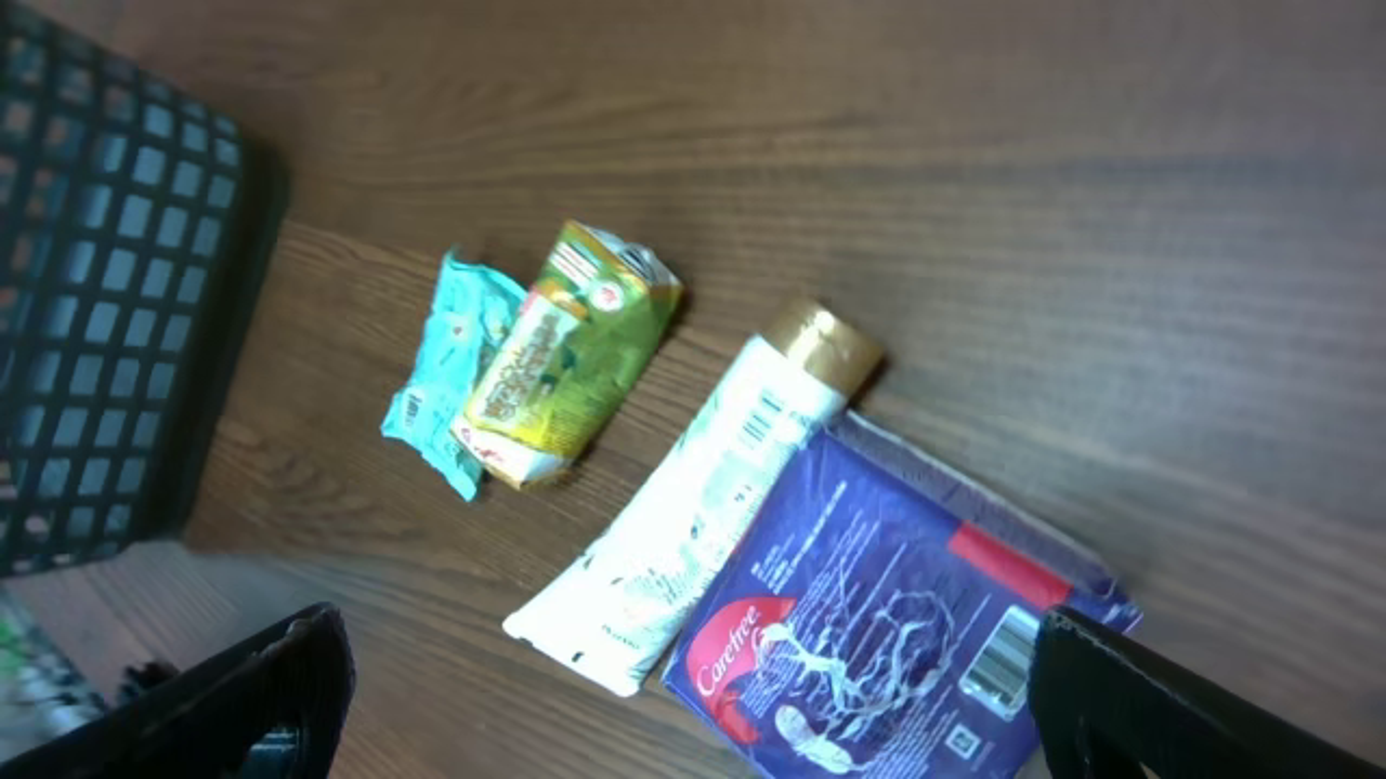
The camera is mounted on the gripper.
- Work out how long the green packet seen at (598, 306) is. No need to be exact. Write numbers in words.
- Thirteen centimetres.
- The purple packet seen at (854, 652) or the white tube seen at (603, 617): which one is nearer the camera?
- The purple packet.
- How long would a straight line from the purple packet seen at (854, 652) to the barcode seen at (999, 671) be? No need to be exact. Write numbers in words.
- Five centimetres.
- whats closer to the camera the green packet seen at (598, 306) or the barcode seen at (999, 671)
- The barcode.
